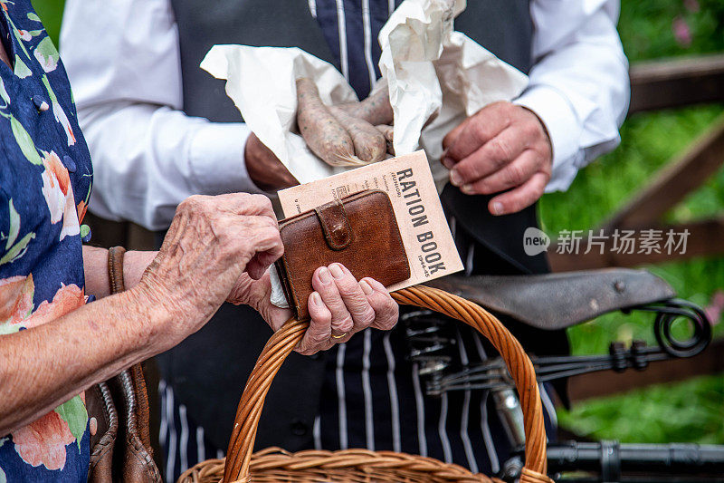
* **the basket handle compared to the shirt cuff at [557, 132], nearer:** the basket handle
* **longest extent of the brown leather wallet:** 10.1 cm
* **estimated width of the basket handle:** 23.9 cm
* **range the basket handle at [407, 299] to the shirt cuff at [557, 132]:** 26.3 cm
